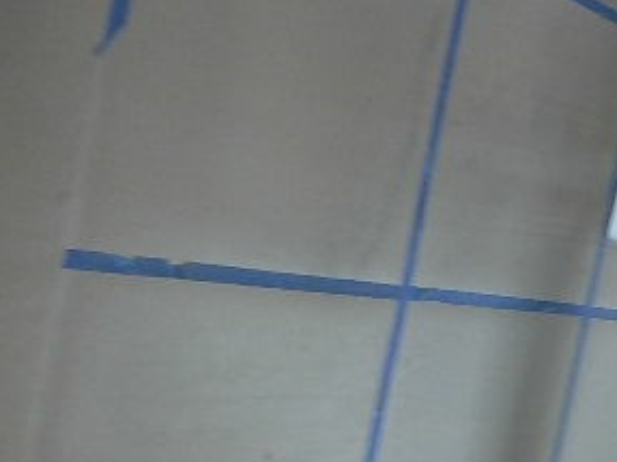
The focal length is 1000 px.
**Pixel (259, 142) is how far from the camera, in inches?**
It's about 22.7 in away.

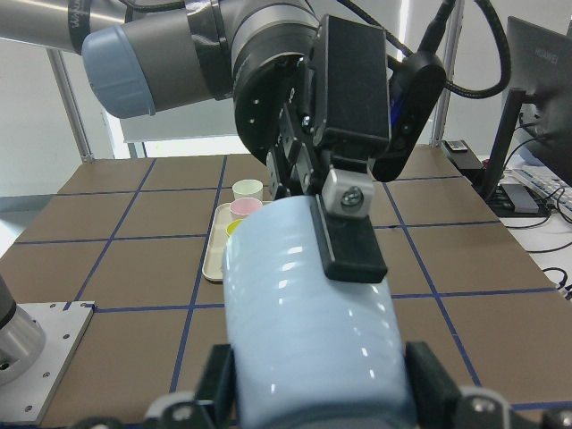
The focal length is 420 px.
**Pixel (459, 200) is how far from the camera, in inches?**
It's about 43.8 in away.

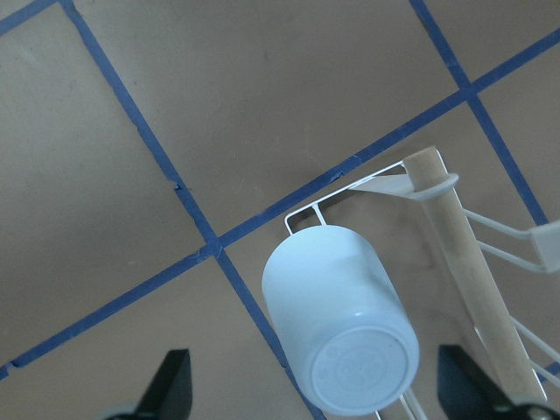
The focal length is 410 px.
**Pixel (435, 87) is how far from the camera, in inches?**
It's about 12.9 in away.

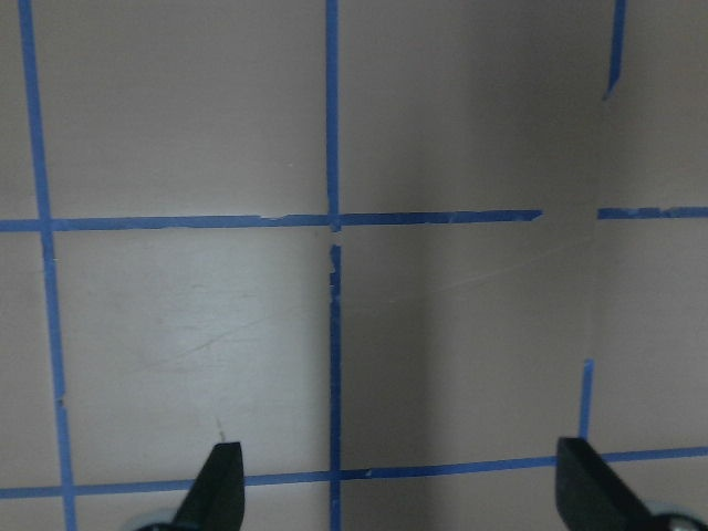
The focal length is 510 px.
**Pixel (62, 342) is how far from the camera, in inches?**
It's about 17.5 in away.

